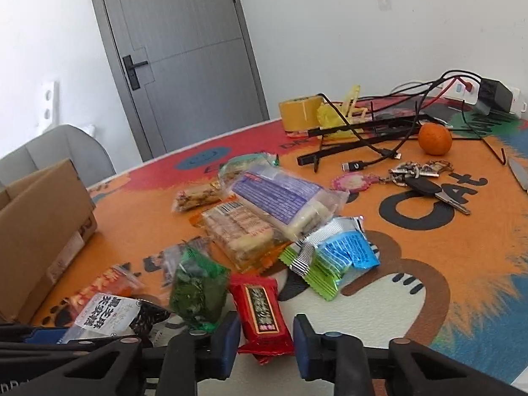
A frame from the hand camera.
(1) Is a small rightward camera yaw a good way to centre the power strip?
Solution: yes
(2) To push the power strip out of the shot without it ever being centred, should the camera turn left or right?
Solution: left
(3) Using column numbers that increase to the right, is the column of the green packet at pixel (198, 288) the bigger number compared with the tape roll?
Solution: no
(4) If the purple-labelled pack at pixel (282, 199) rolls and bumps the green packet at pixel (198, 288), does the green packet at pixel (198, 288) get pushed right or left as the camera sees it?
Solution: left
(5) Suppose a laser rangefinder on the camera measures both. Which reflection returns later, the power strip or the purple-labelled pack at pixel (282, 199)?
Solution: the power strip
